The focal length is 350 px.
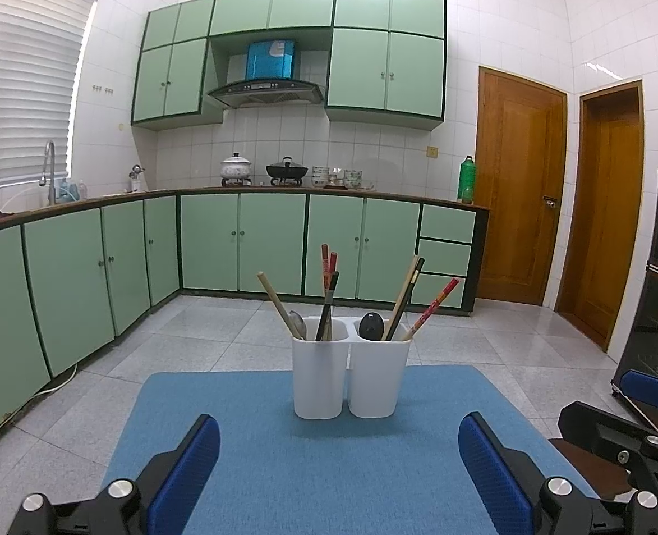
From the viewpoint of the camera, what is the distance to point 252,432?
38.8 cm

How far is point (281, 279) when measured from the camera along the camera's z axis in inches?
89.46

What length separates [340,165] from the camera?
2546mm

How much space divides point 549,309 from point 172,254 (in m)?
3.051

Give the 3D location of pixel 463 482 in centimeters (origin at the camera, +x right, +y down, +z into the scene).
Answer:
(15.5, 23.9, 31.4)

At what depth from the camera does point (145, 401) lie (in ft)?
1.390

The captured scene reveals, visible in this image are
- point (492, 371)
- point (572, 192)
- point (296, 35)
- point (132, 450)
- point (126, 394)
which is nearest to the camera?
point (132, 450)

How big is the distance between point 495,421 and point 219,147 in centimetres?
269.6

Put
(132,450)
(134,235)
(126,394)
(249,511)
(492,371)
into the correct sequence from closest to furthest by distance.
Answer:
(249,511), (132,450), (126,394), (492,371), (134,235)

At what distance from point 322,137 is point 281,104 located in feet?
1.409

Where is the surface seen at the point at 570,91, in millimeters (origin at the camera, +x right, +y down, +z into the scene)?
(2057, -1654, 2175)

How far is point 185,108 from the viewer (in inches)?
83.13

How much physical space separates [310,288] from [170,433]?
6.269 ft

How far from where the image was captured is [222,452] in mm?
347

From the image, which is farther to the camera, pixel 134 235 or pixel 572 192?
pixel 572 192

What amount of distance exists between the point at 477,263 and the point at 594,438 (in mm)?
2218

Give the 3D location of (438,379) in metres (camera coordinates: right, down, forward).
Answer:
(0.185, 0.183, 0.535)

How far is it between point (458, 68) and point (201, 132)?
210.2 cm

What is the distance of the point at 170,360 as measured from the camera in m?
1.444

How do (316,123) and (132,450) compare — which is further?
(316,123)

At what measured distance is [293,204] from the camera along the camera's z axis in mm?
2145

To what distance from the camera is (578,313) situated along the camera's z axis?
2.291 meters
